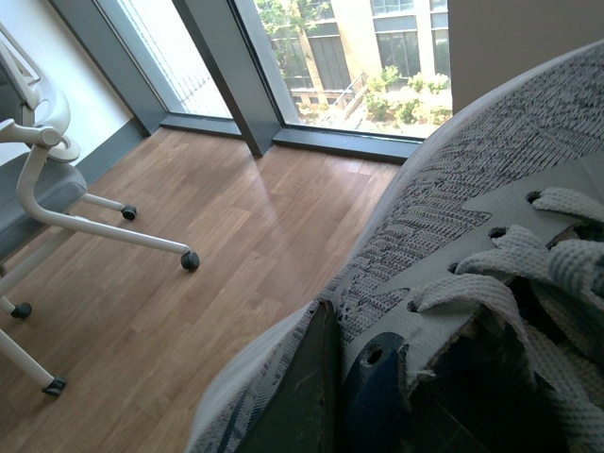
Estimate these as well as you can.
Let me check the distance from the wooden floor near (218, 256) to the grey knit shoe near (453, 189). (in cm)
About 114.1cm
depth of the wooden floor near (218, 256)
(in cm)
About 120.0cm
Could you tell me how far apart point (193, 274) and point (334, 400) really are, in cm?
About 117.3cm
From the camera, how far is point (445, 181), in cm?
About 10.8cm
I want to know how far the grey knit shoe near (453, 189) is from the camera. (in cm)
About 10.4cm
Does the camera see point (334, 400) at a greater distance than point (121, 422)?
Nope
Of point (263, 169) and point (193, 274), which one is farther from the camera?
Point (263, 169)
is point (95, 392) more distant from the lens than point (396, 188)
Yep
